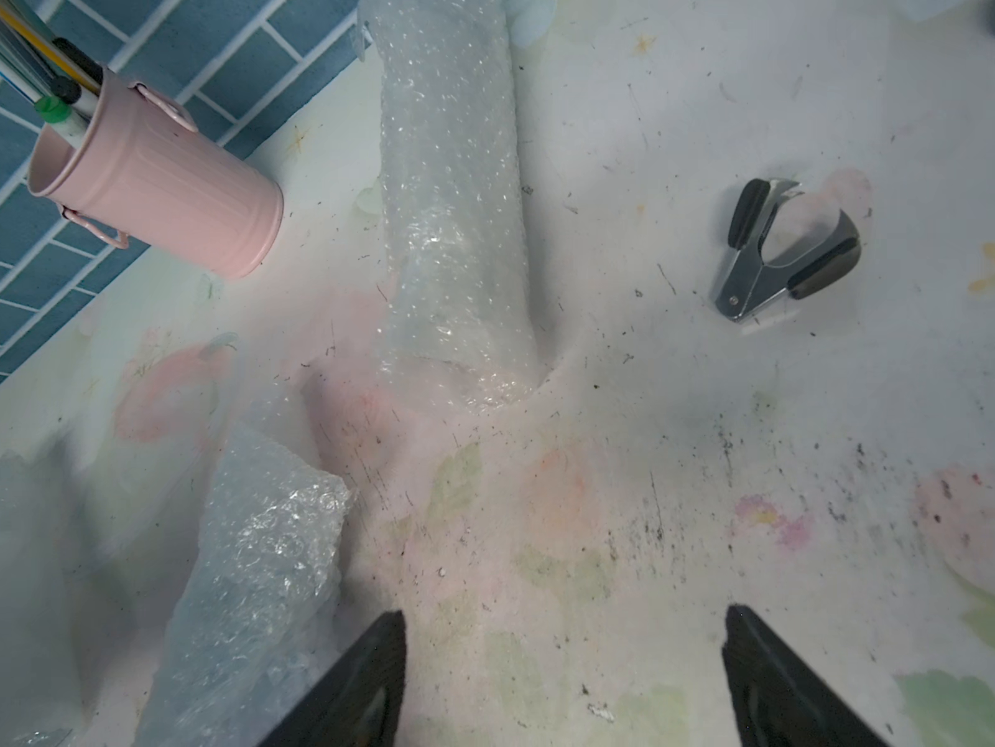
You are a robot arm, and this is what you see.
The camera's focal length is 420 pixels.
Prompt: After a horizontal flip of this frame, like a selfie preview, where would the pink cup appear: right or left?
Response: Right

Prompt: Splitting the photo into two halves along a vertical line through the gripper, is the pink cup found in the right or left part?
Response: Left

